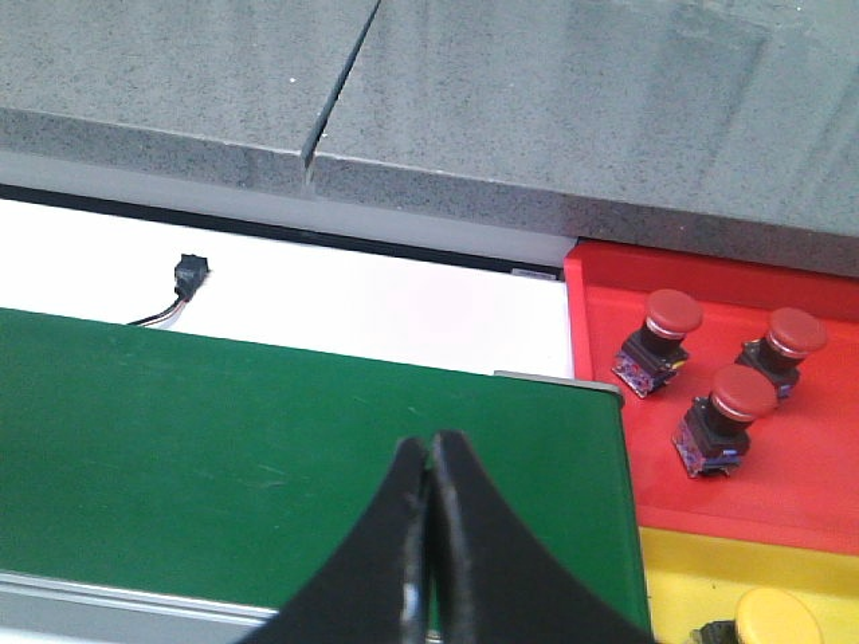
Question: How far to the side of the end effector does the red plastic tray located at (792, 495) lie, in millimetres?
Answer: right 232 mm

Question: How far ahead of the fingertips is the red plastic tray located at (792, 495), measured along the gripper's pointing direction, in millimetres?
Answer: 265 mm

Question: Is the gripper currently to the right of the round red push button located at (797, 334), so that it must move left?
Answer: nope

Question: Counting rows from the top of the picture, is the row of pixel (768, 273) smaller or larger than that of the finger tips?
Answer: smaller

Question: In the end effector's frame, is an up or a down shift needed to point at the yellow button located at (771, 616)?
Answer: down

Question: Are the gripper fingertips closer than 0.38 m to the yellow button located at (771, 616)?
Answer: yep

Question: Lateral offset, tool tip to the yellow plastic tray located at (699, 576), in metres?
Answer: right 0.15 m

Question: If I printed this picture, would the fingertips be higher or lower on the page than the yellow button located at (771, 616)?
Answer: higher

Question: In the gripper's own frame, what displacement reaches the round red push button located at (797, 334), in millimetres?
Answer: right 236 mm, down 98 mm, forward 302 mm

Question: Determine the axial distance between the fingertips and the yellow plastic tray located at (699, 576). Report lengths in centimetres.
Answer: 21 cm

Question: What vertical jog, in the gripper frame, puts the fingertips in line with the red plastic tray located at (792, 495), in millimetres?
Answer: down 195 mm

